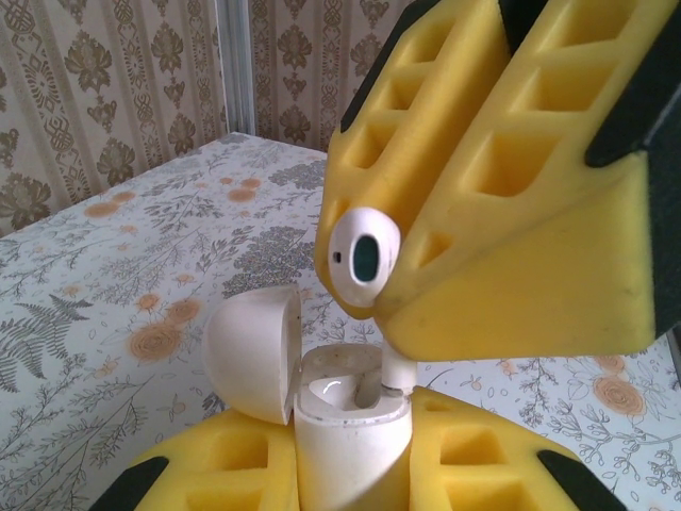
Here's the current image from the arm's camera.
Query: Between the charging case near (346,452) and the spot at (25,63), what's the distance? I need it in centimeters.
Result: About 59.7 cm
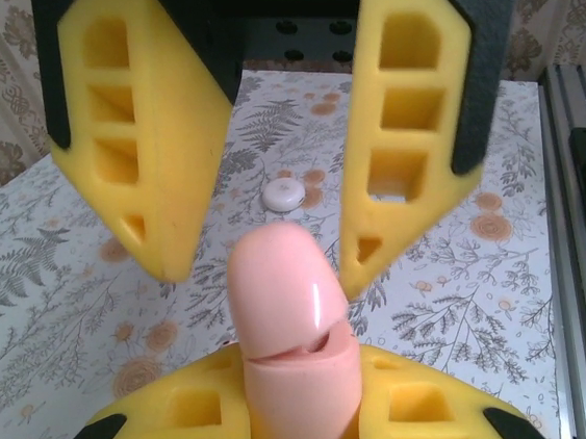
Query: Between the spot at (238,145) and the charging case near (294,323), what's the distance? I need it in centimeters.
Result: About 54.8 cm
